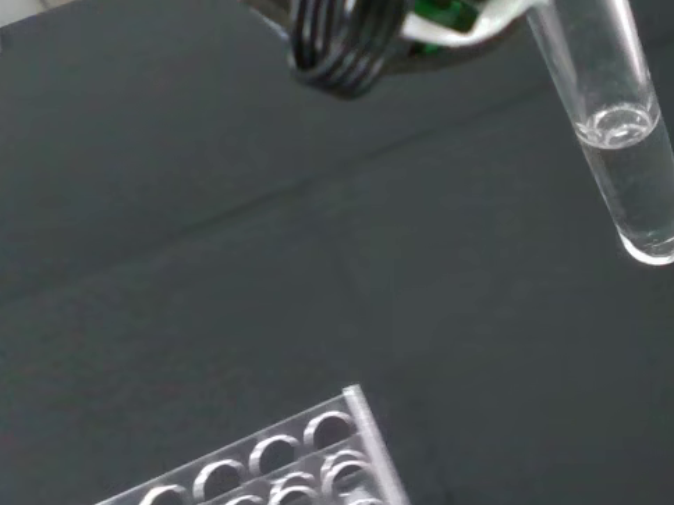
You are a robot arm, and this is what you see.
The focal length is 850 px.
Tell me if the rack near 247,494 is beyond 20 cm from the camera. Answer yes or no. yes
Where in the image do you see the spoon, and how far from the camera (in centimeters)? spoon not visible
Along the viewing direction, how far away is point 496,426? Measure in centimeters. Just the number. 42.2
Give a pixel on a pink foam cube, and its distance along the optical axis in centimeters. can't see any pink foam cube
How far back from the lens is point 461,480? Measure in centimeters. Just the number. 40.7
